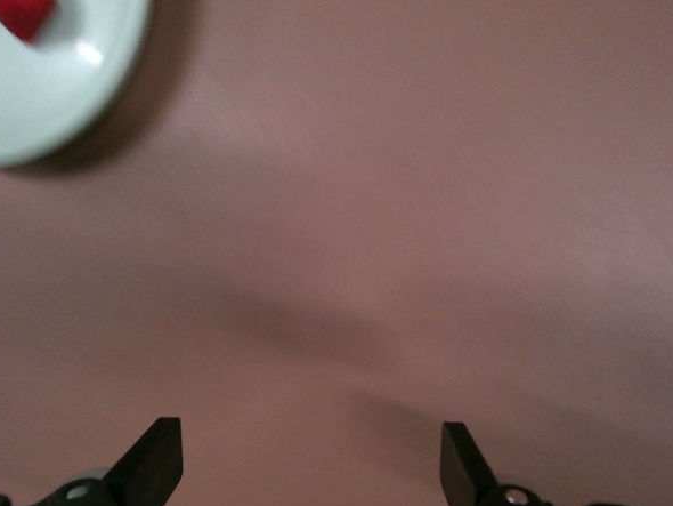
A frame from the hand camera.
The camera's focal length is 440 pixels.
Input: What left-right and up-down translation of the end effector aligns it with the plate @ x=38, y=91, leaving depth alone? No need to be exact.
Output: 15 cm to the left, 16 cm up
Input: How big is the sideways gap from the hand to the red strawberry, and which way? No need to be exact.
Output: 15 cm to the left
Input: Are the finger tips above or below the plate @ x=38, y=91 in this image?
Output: below
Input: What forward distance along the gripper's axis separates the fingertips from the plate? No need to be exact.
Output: roughly 9 cm
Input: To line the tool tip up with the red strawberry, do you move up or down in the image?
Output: up
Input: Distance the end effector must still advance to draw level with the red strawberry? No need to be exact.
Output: roughly 7 cm
